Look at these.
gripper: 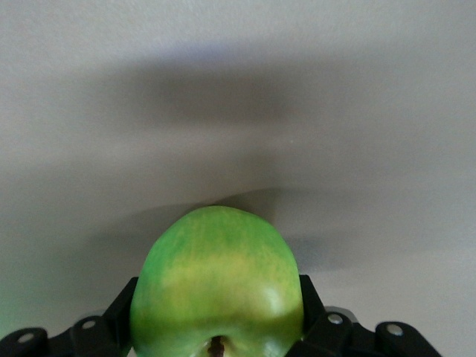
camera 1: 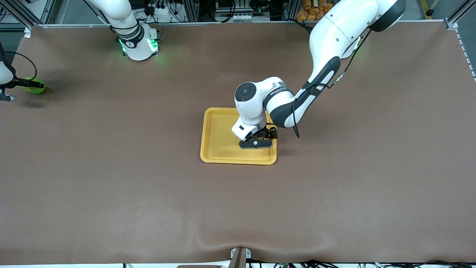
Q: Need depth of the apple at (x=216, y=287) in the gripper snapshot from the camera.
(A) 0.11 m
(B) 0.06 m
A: A
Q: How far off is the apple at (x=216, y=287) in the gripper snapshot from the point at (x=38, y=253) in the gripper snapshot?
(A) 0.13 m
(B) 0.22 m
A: A
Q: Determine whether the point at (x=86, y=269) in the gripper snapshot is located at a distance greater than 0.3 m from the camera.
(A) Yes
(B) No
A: B
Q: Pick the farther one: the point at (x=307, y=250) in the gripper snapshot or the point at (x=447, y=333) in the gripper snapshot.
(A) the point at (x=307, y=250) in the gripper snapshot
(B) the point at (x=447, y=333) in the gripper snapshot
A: B
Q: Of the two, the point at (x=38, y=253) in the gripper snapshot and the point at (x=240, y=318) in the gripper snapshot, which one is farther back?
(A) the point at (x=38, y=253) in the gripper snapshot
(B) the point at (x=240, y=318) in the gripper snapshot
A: A
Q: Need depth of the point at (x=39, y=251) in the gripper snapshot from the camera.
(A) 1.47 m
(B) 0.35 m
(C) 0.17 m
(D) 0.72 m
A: C
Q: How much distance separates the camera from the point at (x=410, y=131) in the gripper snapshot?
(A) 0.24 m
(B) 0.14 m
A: B
